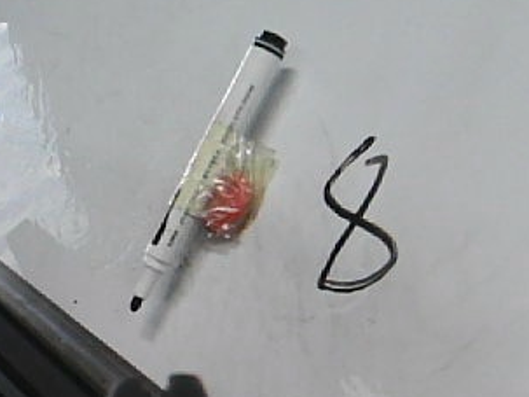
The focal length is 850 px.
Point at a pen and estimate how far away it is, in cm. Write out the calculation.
Location: (261, 63)
Edges: (134, 309), (275, 36)
Span in pixels = sqrt((275 - 134)^2 + (309 - 36)^2) = 307 px
True span ≈ 14.8 cm
Depth = focal length * true span / span in pixels = 850 * 14.8 / 307 = 41.0 cm
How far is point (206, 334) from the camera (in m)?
0.380
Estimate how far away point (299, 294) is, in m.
0.345
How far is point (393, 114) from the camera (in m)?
0.336
